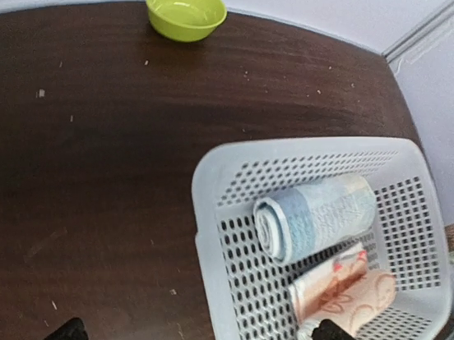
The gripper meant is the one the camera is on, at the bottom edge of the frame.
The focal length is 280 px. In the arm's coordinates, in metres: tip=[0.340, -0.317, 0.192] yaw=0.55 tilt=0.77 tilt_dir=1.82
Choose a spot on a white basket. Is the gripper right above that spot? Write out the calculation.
White basket: at (250, 305)
Spot straight below the gripper: (148, 300)
Error right in the picture ≈ 0.110 m
Error up in the picture ≈ -0.008 m
Picture right, in the arm's axes = (cos(yaw), sin(yaw)) = (cos(0.55), sin(0.55)) = (0.853, 0.523)
Picture up, in the arm's axes = (-sin(yaw), cos(yaw)) = (-0.523, 0.853)
Move = error right · picture right + error up · picture up = 0.110 · (0.853, 0.523) + (-0.008) · (-0.523, 0.853) = (0.098, 0.051) m
Target = tip + move = (0.340, -0.317) + (0.098, 0.051) = (0.438, -0.266) m
Distance to move = √(0.098² + 0.051²) = 0.110 m
Lined up (within 0.02 m)? 0.110 ≥ 0.02, so no
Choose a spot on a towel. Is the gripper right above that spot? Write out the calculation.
Towel: at (308, 218)
Spot straight below the gripper: (148, 300)
Error right in the picture ≈ 0.142 m
Error up in the picture ≈ 0.079 m
Picture right, in the arm's axes = (cos(yaw), sin(yaw)) = (cos(0.55), sin(0.55)) = (0.853, 0.523)
Picture up, in the arm's axes = (-sin(yaw), cos(yaw)) = (-0.523, 0.853)
Move = error right · picture right + error up · picture up = 0.142 · (0.853, 0.523) + 0.079 · (-0.523, 0.853) = (0.080, 0.142) m
Target = tip + move = (0.340, -0.317) + (0.080, 0.142) = (0.420, -0.175) m
Distance to move = √(0.080² + 0.142²) = 0.163 m
Lined up (within 0.02 m)? 0.163 ≥ 0.02, so no
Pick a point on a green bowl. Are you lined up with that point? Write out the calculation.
Green bowl: at (184, 15)
Spot straight below the gripper: (148, 300)
Error right in the picture ≈ 0.018 m
Error up in the picture ≈ 0.383 m
Picture right, in the arm's axes = (cos(yaw), sin(yaw)) = (cos(0.55), sin(0.55)) = (0.853, 0.523)
Picture up, in the arm's axes = (-sin(yaw), cos(yaw)) = (-0.523, 0.853)
Move = error right · picture right + error up · picture up = 0.018 · (0.853, 0.523) + 0.383 · (-0.523, 0.853) = (-0.185, 0.336) m
Target = tip + move = (0.340, -0.317) + (-0.185, 0.336) = (0.155, 0.019) m
Distance to move = √((-0.185)² + 0.336²) = 0.384 m
Lined up (within 0.02 m)? 0.384 ≥ 0.02, so no
